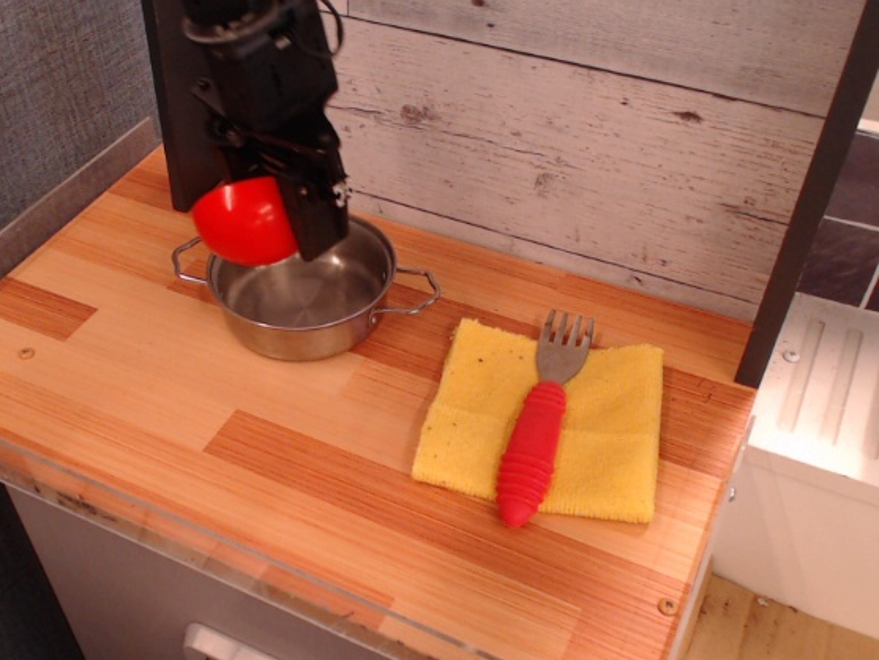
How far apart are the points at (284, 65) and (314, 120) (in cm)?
2.6
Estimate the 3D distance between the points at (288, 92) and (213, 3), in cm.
4.9
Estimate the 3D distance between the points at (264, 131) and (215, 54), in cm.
3.7
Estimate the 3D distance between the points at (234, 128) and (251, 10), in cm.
5.7
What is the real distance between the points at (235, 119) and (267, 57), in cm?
3.5
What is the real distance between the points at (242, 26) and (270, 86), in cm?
3.1
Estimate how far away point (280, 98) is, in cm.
41.5
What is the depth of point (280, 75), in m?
0.409
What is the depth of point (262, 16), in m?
0.387
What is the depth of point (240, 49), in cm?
39.2
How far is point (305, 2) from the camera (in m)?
0.402
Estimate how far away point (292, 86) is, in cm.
41.6
